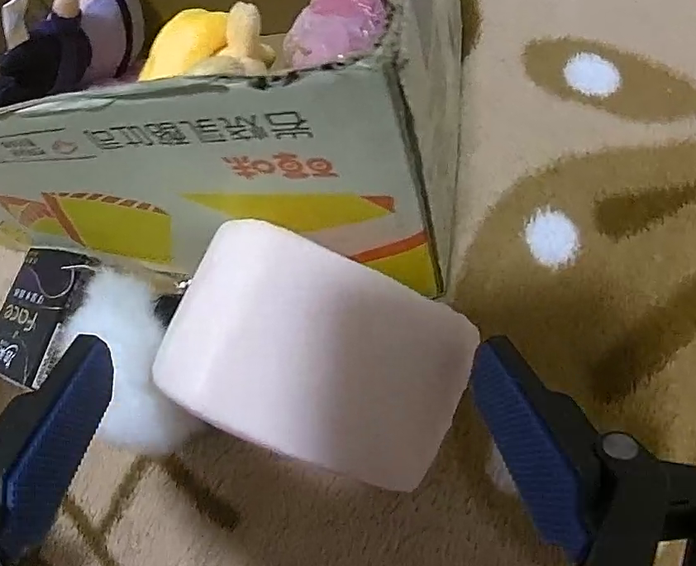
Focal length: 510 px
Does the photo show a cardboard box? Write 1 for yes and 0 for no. 1
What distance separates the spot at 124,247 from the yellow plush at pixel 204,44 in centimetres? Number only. 8.5
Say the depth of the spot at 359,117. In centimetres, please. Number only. 8.9
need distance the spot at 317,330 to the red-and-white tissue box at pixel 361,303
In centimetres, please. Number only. No red-and-white tissue box visible
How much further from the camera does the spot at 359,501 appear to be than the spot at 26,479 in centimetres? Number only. 8.6
